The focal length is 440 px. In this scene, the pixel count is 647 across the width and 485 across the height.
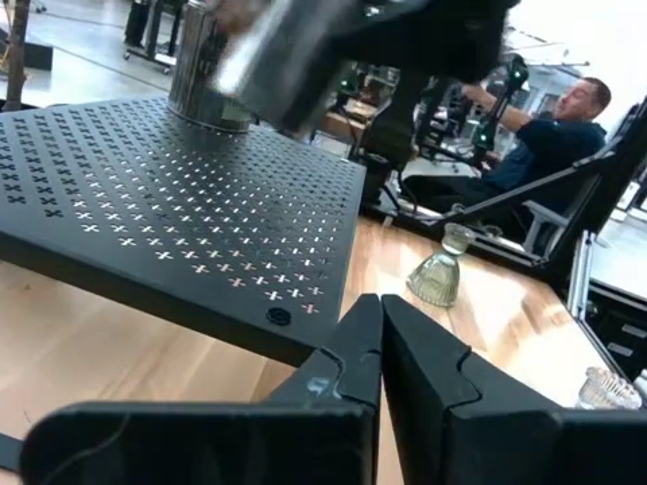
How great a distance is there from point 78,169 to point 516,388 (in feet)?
0.758

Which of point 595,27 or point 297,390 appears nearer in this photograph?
point 297,390

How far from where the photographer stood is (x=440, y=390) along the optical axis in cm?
6.1

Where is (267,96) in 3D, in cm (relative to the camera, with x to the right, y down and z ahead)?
(-3.2, -8.5, 25.6)

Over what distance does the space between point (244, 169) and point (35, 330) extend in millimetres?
194

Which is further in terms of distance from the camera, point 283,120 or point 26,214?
point 283,120

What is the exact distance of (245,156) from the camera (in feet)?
1.073

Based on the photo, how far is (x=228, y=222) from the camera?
0.749 feet

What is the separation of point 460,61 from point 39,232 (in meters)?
0.248

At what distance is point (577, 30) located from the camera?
10.060 feet

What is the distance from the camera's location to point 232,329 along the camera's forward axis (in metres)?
0.169

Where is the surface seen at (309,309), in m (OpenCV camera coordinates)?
(-0.006, 0.028, 0.185)

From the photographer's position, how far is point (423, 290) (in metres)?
0.588

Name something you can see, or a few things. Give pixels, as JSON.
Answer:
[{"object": "holder", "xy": [196, 78]}, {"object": "person", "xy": [566, 128]}]

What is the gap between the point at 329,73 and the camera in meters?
0.270

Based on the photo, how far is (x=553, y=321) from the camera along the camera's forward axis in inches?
25.57

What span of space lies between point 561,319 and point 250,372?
527 millimetres

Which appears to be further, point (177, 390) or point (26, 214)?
point (177, 390)
